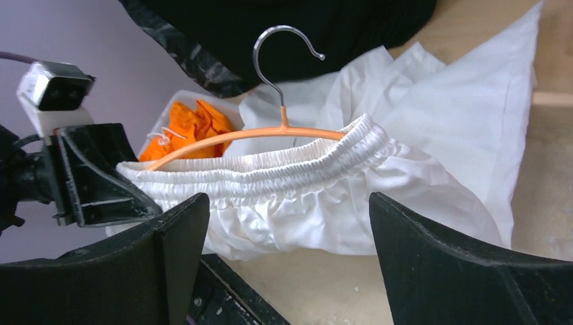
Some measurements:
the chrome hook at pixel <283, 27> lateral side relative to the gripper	left
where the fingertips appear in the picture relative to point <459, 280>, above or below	above
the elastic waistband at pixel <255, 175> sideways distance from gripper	left 30 mm
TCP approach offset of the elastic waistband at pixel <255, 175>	71 mm
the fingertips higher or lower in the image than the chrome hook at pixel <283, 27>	lower
